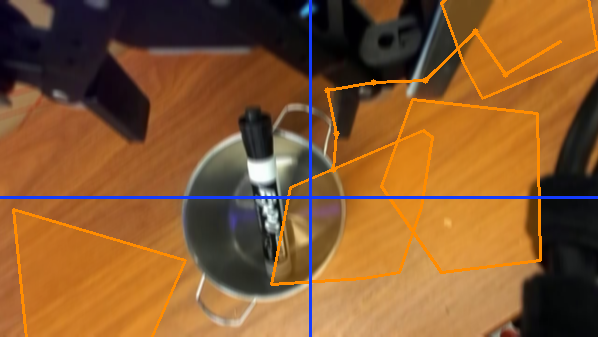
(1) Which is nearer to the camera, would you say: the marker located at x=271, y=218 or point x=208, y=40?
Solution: Point x=208, y=40.
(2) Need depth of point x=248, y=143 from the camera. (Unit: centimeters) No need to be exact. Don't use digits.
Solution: Eighteen centimetres.
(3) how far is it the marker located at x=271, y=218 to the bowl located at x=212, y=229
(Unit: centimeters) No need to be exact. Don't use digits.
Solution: Four centimetres.
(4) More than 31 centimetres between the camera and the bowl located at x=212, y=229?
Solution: No.
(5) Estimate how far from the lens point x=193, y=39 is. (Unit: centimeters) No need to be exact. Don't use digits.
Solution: Nine centimetres.
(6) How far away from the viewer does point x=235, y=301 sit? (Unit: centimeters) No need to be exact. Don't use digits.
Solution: Twenty-five centimetres.
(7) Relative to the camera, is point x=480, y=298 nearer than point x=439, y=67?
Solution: No.
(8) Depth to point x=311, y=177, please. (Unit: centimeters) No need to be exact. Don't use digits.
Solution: Twenty-five centimetres.
